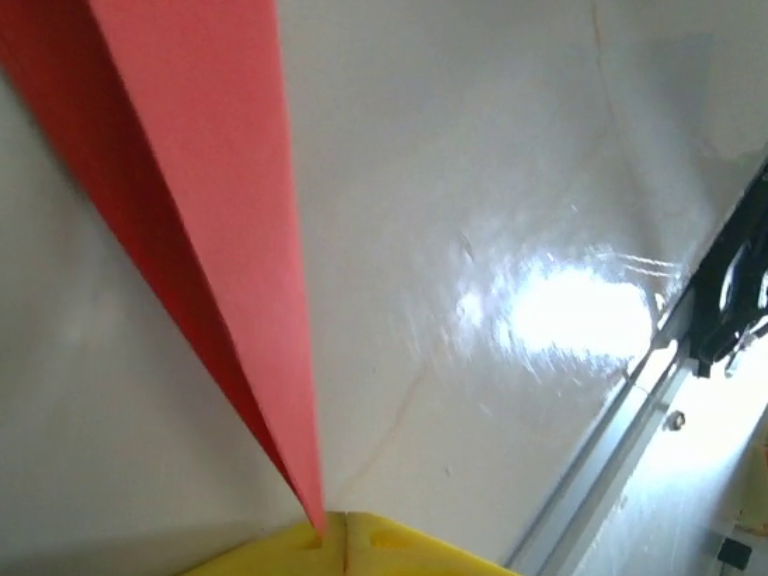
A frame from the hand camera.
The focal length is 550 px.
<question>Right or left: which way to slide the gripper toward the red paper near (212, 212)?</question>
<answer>I'm going with left.</answer>
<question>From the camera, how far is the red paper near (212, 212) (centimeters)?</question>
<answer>5.6cm, roughly.</answer>
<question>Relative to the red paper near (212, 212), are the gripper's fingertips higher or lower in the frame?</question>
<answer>In the frame, the gripper's fingertips appear lower than the red paper near (212, 212).</answer>
